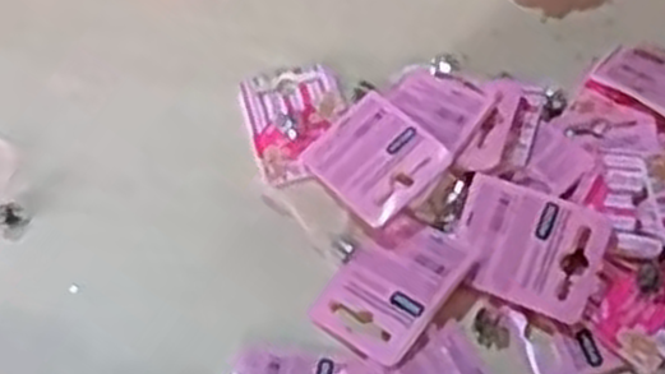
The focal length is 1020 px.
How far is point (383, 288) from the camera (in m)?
0.408
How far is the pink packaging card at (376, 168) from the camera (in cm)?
44.7
